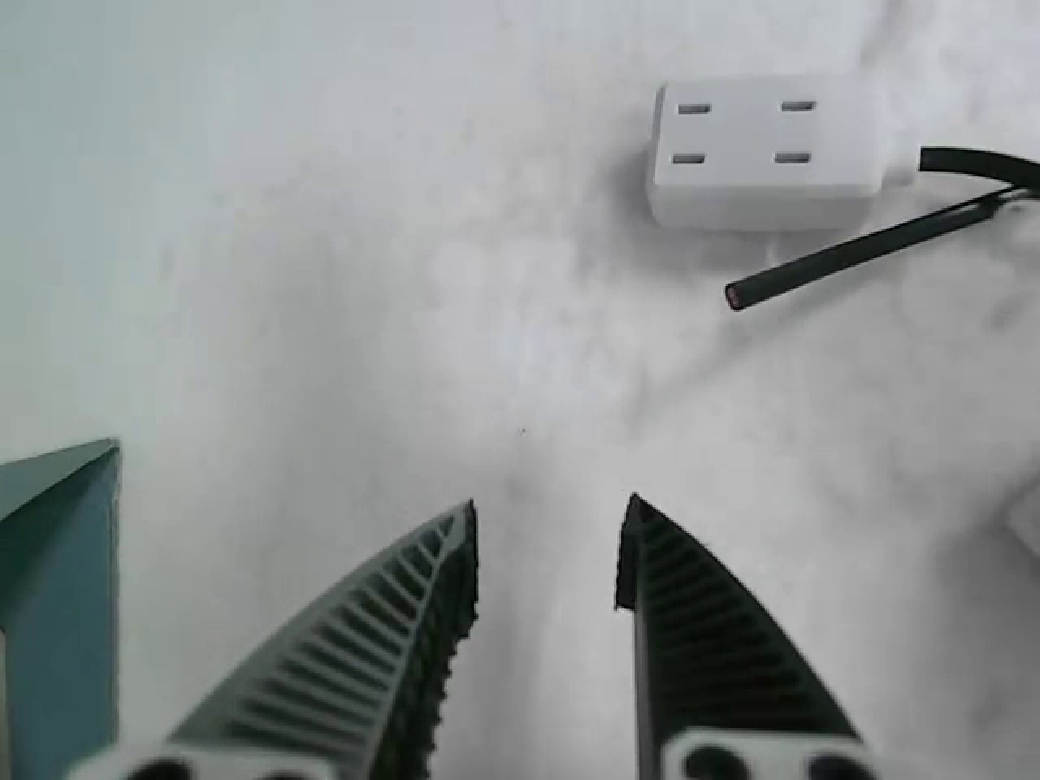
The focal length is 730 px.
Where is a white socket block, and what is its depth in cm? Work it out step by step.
Pixel: (756, 153)
Endpoints: (650, 152), (918, 152)
Size in the image = 918 - 650 = 268 px
Physical size ≈ 5.6 cm
Depth = focal length × physical size / size in the image = 730 × 5.6 / 268 = 15.3 cm
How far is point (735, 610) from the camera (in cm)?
10.3
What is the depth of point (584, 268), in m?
0.181
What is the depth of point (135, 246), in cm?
22.5
